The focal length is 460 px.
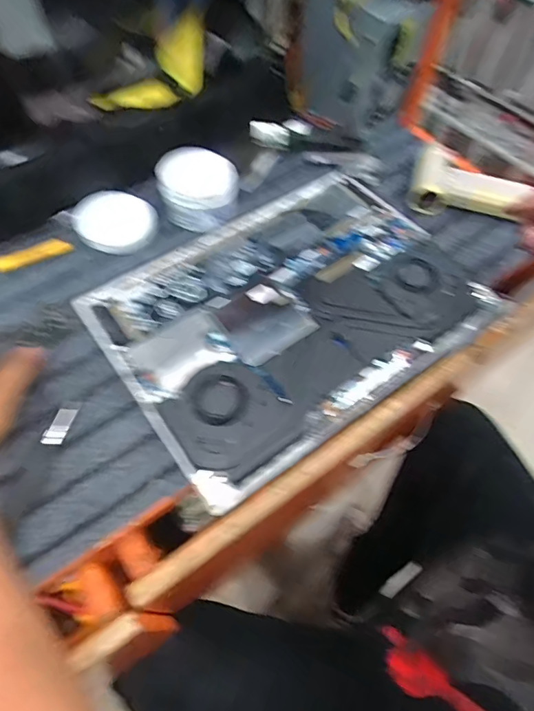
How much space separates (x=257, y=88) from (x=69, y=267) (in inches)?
12.71

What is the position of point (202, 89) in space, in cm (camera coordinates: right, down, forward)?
(-7.5, -30.9, 53.7)

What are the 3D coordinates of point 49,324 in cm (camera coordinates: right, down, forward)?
(-21.9, -3.1, 46.8)

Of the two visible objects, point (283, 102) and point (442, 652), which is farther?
point (283, 102)

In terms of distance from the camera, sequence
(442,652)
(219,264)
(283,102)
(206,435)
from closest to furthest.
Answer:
(442,652), (206,435), (219,264), (283,102)

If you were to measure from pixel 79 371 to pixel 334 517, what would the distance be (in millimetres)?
798

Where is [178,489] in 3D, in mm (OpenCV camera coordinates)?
(-76, 115, 396)

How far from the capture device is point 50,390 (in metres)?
0.434

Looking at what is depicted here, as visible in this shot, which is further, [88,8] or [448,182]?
[88,8]

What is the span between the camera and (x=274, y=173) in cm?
59.0

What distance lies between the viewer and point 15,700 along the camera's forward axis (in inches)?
10.06

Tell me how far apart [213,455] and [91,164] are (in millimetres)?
361

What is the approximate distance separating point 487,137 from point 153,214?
899 millimetres

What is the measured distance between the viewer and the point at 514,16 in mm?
884

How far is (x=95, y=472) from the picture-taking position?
0.396m

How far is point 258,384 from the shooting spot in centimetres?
41.6

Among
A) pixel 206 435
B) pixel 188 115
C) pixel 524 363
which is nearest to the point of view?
pixel 206 435

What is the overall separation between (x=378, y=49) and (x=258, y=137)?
16.8cm

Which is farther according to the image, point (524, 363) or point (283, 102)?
point (524, 363)

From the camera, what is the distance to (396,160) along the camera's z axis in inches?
24.62

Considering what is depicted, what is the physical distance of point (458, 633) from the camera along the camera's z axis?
1.049ft

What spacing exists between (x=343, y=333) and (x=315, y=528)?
2.437 feet

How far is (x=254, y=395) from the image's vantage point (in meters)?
0.412
